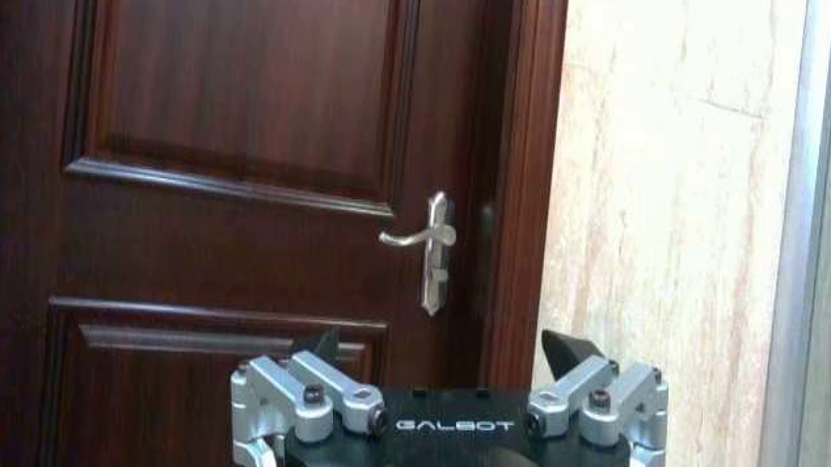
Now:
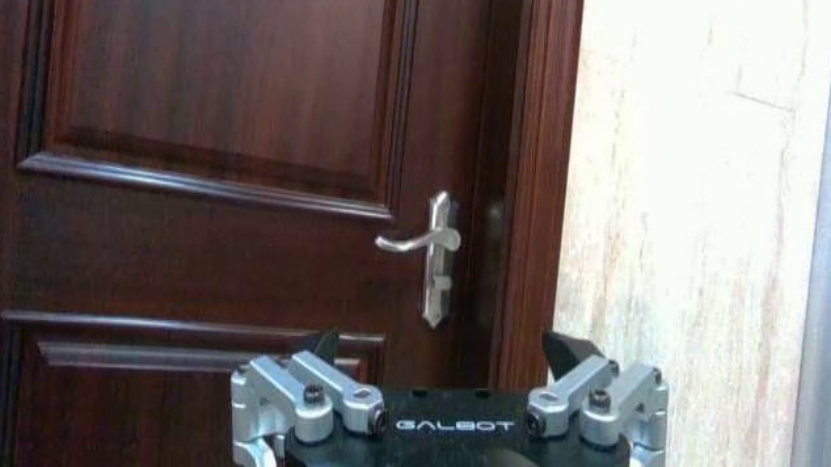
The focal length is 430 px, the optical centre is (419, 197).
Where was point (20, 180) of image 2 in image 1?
[65, 182]
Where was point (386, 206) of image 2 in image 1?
[388, 205]
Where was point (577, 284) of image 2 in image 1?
[561, 275]
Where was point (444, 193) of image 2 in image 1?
[442, 193]
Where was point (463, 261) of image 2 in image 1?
[458, 255]
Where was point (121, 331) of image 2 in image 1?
[152, 316]
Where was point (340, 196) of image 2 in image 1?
[347, 196]
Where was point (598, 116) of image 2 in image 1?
[580, 123]
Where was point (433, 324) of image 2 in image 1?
[431, 312]
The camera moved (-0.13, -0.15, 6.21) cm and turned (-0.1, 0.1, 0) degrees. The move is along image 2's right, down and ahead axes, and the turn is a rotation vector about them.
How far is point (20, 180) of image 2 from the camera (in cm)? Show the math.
Same point in image 1: (65, 182)
Lens distortion: small
Without the rotation = (65, 182) rotated by (0.1, -0.1, 0) degrees = (64, 181)
Disparity in x = 64 - 20 = 44 px
Pixels from centre = 64 - 419 = -355 px
Depth = (focal length * move right - pixels from centre * move ahead) / disparity = (430 * (-0.13) - (-355) * 6.21) / 44 = (-55.9 - (-2204.55)) / 44 = 2148.65 / 44 = 48.8 cm
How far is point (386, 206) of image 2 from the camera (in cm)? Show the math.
Same point in image 1: (388, 205)
Lens distortion: small
Without the rotation = (388, 205) rotated by (0.1, -0.1, 0) degrees = (387, 204)
Disparity in y = 204 - 206 = -2 px, too small to triangulate
Depth by eye: about 60.8 cm
